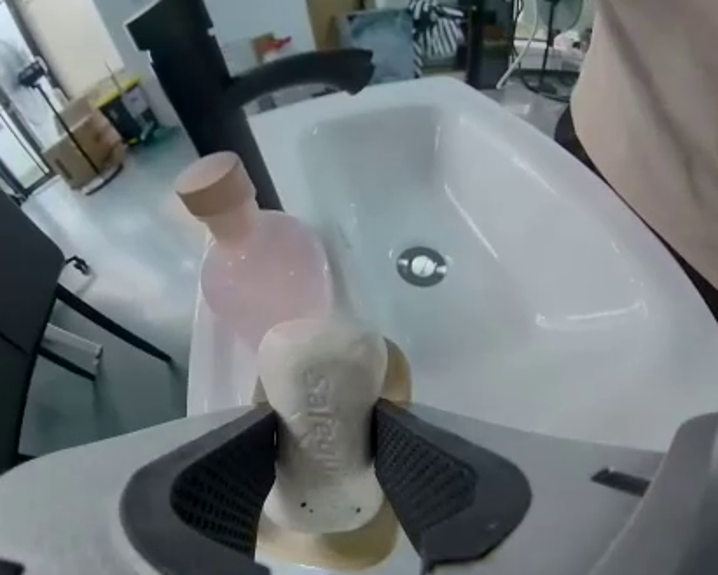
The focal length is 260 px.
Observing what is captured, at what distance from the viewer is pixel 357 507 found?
91mm

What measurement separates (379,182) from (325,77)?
0.282 m

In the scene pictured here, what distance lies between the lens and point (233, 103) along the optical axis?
115mm

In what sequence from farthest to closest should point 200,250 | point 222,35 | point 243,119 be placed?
point 222,35
point 200,250
point 243,119

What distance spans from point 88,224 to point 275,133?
1782 millimetres

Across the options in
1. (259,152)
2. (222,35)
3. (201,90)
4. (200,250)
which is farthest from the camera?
(222,35)

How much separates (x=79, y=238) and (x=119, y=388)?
1.218m

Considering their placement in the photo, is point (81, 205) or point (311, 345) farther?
point (81, 205)

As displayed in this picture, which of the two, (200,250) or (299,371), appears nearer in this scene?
(299,371)

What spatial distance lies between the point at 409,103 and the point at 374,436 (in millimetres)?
418

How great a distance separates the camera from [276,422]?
0.279 ft

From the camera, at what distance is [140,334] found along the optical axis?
28.64 inches

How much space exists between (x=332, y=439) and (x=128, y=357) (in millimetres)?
964

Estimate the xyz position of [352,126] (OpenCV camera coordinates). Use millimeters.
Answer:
(-4, -230, 341)

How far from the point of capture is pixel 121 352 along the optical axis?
672 mm

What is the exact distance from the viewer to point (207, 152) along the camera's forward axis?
12.5cm

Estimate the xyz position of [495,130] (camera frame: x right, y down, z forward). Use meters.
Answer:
(0.180, -0.196, 0.295)

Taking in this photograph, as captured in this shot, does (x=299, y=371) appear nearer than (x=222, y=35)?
Yes

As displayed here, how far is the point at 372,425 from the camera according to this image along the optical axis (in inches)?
3.66

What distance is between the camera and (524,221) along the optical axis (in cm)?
30.1

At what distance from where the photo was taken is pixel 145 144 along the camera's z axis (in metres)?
1.711

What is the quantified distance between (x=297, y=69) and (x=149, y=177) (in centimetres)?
192.4

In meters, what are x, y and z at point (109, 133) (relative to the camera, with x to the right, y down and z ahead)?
(-2.345, -1.486, 1.602)
